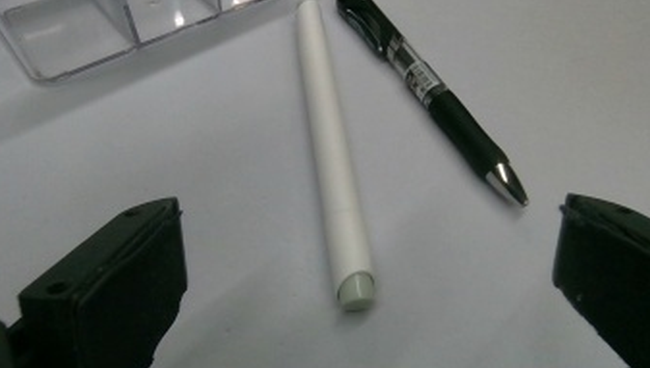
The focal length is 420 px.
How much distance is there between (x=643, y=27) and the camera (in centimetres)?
22.6

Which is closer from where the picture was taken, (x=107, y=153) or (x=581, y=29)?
(x=107, y=153)

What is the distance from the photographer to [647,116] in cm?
18.5

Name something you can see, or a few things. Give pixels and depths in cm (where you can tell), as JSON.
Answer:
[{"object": "clear plastic organiser", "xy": [116, 8]}, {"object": "black pen", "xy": [433, 93], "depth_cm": 17.0}, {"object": "white pen", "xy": [332, 160], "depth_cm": 14.7}]

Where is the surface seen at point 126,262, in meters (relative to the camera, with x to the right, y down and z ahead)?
(-0.033, 0.013, 0.068)

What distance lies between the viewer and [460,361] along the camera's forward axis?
0.12m

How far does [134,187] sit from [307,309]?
0.07 meters

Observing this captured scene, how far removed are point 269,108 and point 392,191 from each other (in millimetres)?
60

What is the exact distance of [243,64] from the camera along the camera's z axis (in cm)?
18.3

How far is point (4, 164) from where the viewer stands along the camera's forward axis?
143mm

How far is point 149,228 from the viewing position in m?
0.08

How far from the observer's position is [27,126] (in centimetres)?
15.4

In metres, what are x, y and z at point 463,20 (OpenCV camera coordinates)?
(0.072, -0.085, 0.217)

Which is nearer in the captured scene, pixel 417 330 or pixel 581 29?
pixel 417 330

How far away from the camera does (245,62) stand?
184mm

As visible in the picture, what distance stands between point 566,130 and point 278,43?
131 mm

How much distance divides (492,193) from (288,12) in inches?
5.18

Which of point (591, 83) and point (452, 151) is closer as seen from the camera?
point (452, 151)
